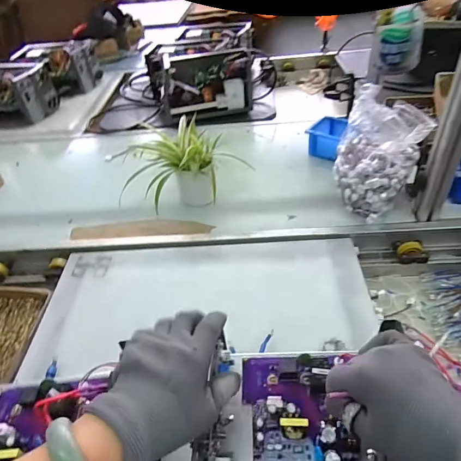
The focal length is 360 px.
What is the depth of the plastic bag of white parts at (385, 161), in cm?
75.6
